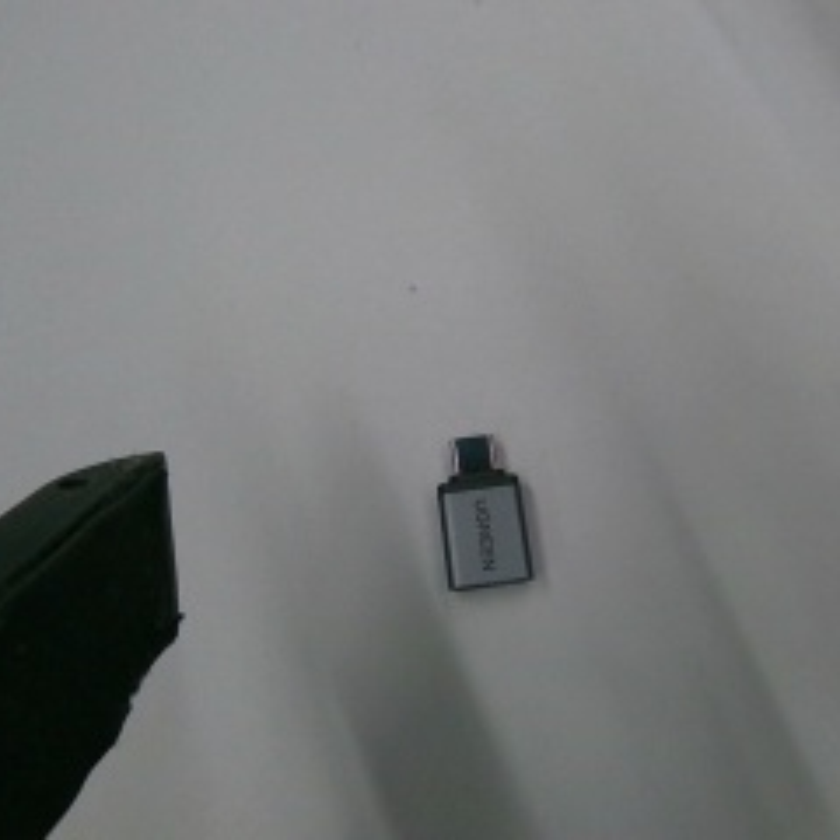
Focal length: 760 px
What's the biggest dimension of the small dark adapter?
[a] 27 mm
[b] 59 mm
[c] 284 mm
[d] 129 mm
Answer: [a]
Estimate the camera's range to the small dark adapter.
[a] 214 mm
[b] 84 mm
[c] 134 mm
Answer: [c]
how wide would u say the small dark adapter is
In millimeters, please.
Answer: 14 mm
